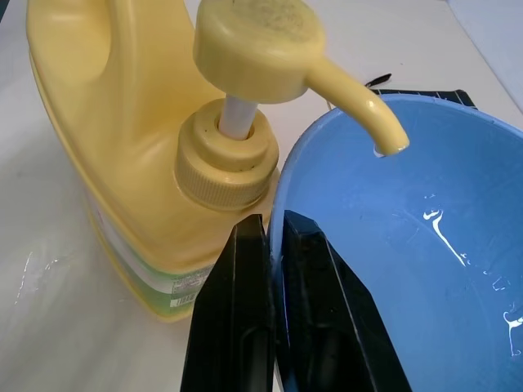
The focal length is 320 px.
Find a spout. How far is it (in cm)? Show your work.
Position in the image: (328, 79)
Endpoints: (314, 64), (404, 148)
Span in the image = sqrt((404 - 314)^2 + (148 - 64)^2) = 123 px
Physical span ≈ 2.7 cm
Distance = focal length * physical span / span in the image = 320 * 2.7 / 123 = 7.0 cm
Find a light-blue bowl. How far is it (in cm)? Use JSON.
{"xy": [423, 220], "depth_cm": 15.3}
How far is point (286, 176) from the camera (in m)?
0.089
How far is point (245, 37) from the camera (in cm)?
6.8
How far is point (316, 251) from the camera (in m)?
0.073
